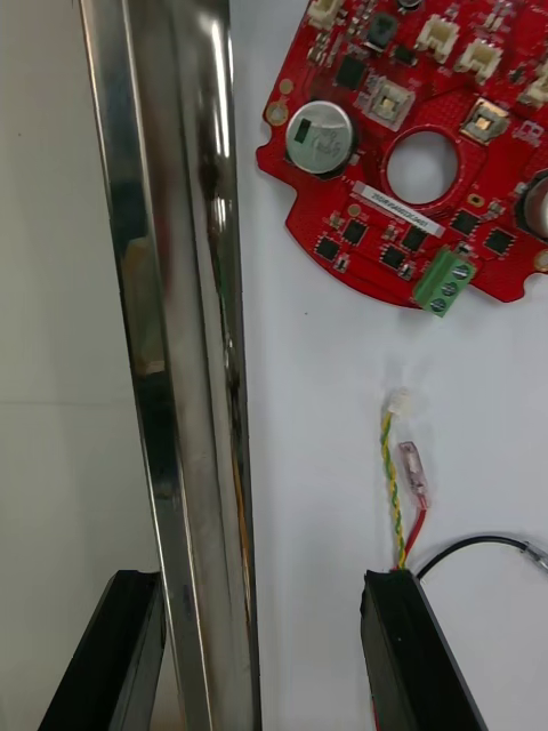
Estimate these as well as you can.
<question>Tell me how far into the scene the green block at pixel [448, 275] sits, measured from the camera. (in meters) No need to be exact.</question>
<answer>approx. 0.12 meters</answer>
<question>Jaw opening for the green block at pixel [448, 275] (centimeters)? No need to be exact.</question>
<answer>approx. 1 centimeter</answer>
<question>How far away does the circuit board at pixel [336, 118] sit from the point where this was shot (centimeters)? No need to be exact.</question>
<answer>approx. 11 centimeters</answer>
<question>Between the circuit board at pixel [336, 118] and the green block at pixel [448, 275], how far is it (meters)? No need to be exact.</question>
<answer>approx. 0.05 meters</answer>
